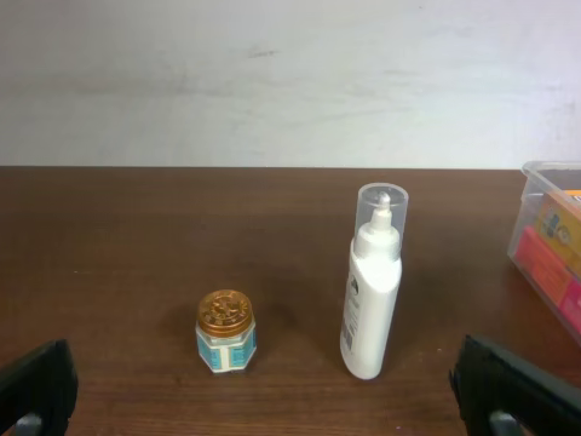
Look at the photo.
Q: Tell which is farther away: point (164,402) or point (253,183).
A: Point (253,183)
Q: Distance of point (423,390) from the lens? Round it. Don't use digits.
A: Twenty-eight centimetres
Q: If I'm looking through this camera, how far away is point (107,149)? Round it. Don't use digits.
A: Sixty-two centimetres
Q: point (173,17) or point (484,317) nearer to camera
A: Point (484,317)
